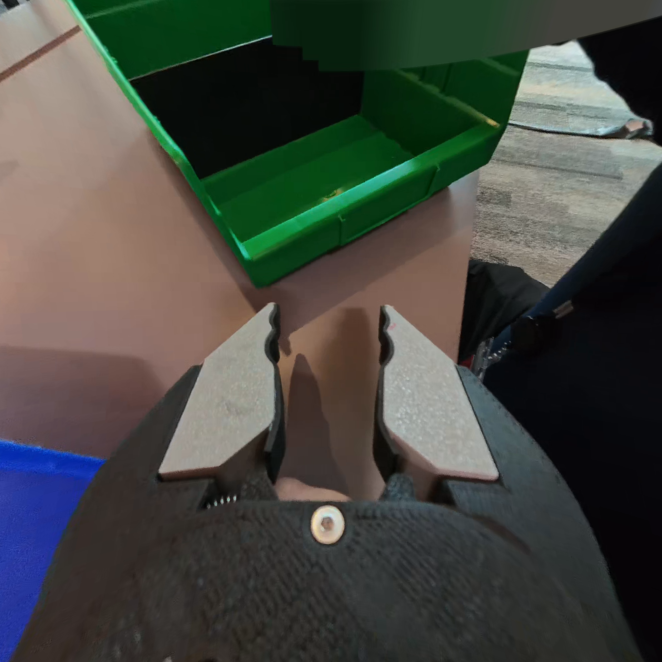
Could you estimate how much farther the spot at pixel [76, 72] is from the camera than the spot at pixel [419, 338]? Reply in plain English.
The spot at pixel [76, 72] sits 246 millimeters further back.
Taking depth into account, what's the distance between the spot at pixel [418, 460] and the spot at pixel [551, 281]? Reply in plain English.
Roughly 1358 millimeters in a straight line.
how far between the spot at pixel [136, 239] and the spot at pixel [646, 437]
Reply in plain English.
roughly 358 millimeters
what is distance between the spot at pixel [419, 338] and the spot at pixel [575, 245]
Reply in plain English.
Close to 1503 millimeters.
Can you tell if the spot at pixel [136, 239] is more than 500 millimeters away from the camera? Return a boolean.
false
